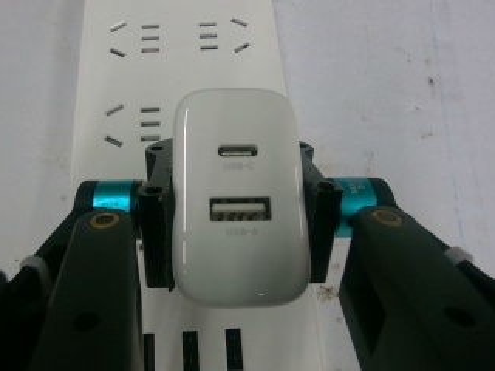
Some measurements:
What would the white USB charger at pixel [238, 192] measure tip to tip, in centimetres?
about 5.8 cm
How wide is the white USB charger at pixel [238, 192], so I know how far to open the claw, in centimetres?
about 3.2 cm
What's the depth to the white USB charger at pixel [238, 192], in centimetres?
about 8.4 cm
